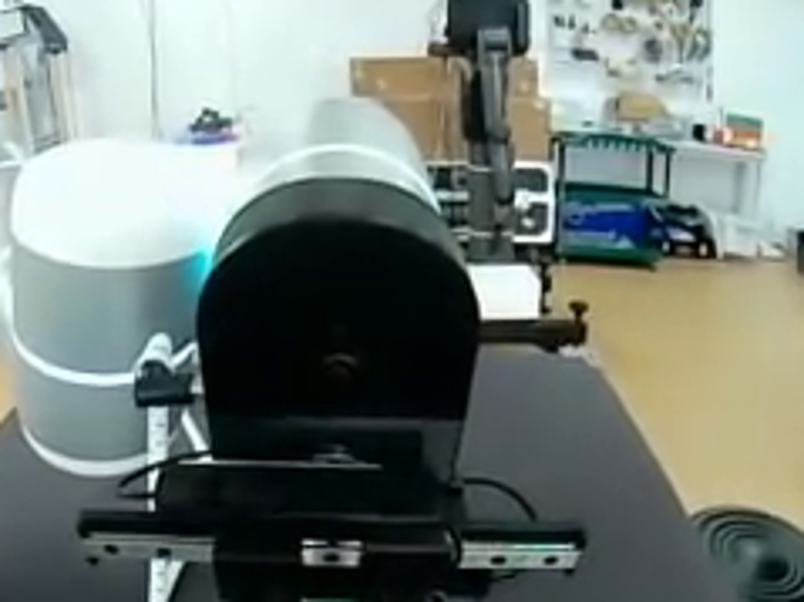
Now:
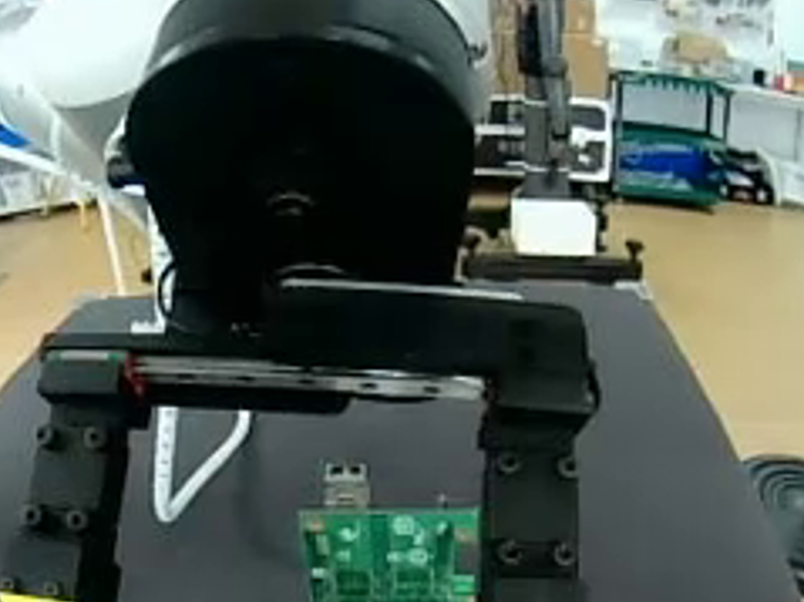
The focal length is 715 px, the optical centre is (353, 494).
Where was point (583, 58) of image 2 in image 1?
[526, 122]
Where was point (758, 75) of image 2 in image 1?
[698, 130]
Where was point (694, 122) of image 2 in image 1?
[635, 180]
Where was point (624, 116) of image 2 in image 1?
[566, 177]
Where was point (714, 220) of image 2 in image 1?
[657, 276]
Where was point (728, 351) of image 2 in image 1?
[673, 406]
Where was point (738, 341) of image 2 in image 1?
[683, 396]
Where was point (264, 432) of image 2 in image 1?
hidden
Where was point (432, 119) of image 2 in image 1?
moved
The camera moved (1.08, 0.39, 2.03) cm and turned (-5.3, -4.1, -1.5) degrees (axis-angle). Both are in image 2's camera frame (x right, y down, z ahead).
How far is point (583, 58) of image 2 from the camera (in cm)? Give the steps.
Match in image 1: (526, 122)
Lens distortion: too large to triangulate
Depth ~ 287.5 cm
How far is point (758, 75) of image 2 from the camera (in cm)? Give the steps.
Match in image 1: (698, 130)
Lens distortion: too large to triangulate
Depth ~ 325.0 cm
